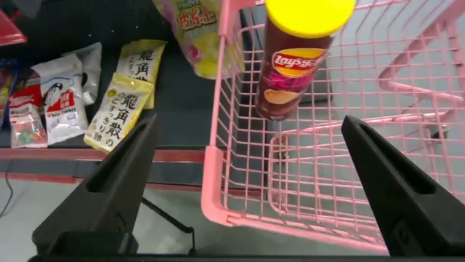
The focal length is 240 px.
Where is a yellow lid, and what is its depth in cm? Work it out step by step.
Location: (306, 18)
Opposite edges: (270, 19), (347, 19)
Size in pixels = 347 − 270 = 77 px
True size ≈ 5.7 cm
Depth = focal length × true size ÷ size in pixels = 240 × 5.7 ÷ 77 = 17.8 cm
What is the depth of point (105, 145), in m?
0.549
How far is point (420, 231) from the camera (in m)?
0.069
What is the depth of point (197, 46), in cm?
48.2
